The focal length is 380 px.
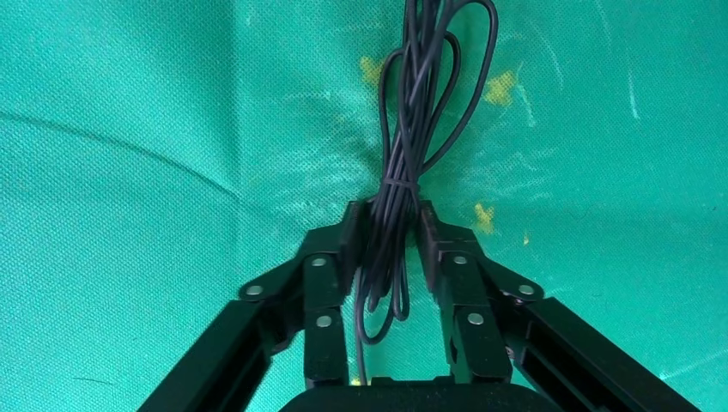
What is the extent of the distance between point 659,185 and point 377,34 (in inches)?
6.77

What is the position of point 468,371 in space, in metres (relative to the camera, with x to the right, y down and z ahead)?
(0.020, 0.031, 0.072)

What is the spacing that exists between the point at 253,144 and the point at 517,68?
12.6cm

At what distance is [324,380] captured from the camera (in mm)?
70

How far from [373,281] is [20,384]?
16.4 centimetres

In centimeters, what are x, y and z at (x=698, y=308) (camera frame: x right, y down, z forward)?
(20.2, 6.0, 22.6)

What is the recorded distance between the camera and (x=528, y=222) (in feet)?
0.633

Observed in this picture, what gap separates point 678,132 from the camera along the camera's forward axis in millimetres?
196

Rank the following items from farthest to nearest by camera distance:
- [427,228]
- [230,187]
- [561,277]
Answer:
[561,277], [230,187], [427,228]

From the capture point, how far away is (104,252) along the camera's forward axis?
0.524ft

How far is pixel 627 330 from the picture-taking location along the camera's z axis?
0.724 feet

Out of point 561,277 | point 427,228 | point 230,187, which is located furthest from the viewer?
point 561,277

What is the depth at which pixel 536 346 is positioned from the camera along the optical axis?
89 millimetres

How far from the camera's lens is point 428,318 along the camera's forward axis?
0.195 meters

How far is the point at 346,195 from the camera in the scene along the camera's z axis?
0.173m

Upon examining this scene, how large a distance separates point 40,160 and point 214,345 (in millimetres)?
131

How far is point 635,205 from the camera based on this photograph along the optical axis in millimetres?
202

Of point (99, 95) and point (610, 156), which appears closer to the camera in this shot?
point (99, 95)

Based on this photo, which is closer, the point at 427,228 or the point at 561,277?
the point at 427,228

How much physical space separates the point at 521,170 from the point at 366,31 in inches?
3.91

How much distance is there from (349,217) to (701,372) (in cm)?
26.4

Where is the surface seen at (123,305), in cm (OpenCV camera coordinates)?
(-10.9, 4.2, 16.6)

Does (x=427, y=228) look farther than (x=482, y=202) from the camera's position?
No
